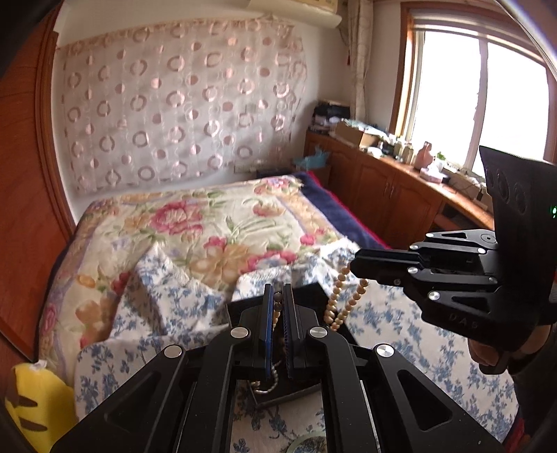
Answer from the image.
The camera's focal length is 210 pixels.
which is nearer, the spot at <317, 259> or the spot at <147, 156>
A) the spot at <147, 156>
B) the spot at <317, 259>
B
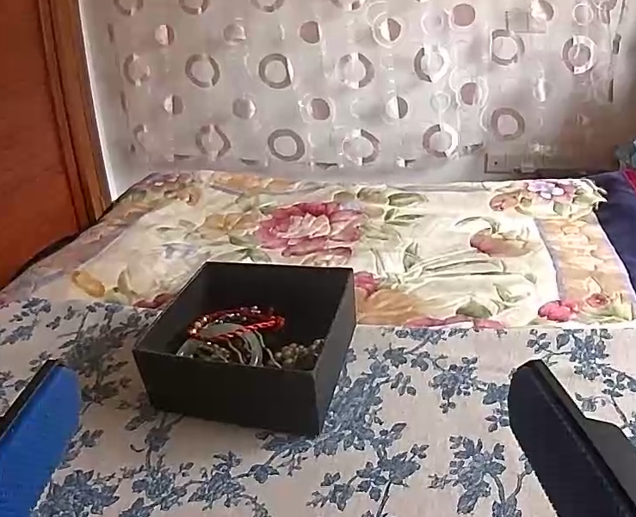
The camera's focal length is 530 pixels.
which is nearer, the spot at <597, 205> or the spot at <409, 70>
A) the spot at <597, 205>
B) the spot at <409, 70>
A
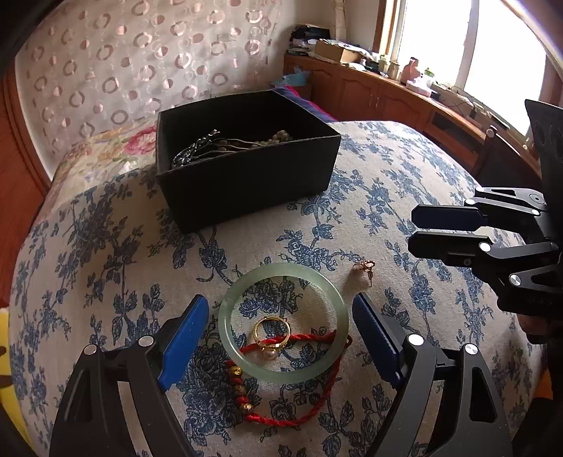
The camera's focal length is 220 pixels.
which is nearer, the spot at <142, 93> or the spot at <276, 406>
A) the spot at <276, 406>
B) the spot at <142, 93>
A
